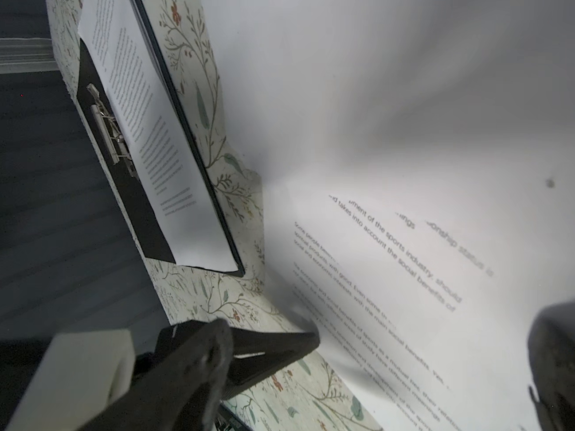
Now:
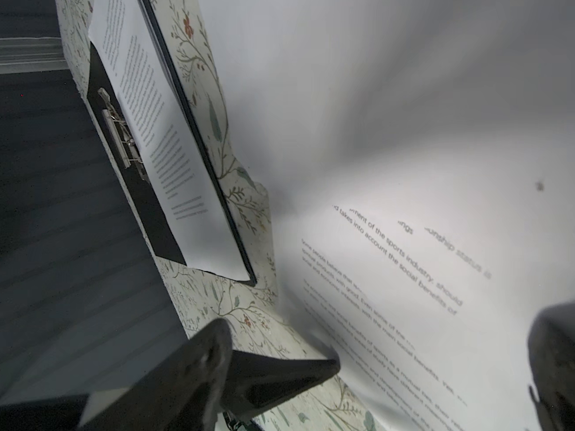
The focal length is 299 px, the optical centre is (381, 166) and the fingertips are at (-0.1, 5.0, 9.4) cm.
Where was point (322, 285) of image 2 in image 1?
[313, 269]
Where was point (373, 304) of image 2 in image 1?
[366, 293]
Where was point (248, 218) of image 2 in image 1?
[236, 205]
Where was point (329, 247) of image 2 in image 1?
[324, 236]
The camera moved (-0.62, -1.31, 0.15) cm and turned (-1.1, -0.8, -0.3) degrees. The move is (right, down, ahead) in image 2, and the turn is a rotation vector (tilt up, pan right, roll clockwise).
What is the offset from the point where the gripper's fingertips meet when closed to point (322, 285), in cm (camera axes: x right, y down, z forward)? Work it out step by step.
In image 1: (313, 269)
Lens distortion: small
With the camera's turn undone = (313, 269) rotated by (1.1, 0.8, 0.3) degrees = (317, 262)
Disparity in y = 262 − 285 = -23 px
Pixels from centre = 262 − 166 = 96 px
Depth = (focal length × move down − pixels from centre × move ahead) / disparity = (299 × (-1.31) − 96 × 0.15) / (-23) = (-391.69 − 14.4) / (-23) = -406.09 / (-23) = 17.7 cm
Right of the camera ≈ -3.5 cm
Down from the camera ≈ 6.6 cm
From the fingertips = (right, down, depth) − fingertips = (-3.5, 6.6, 17.7) − (-0.1, 5.0, 9.4) = (-3.4, 1.6, 8.3) cm
Would closing now pinch that exact spot? no
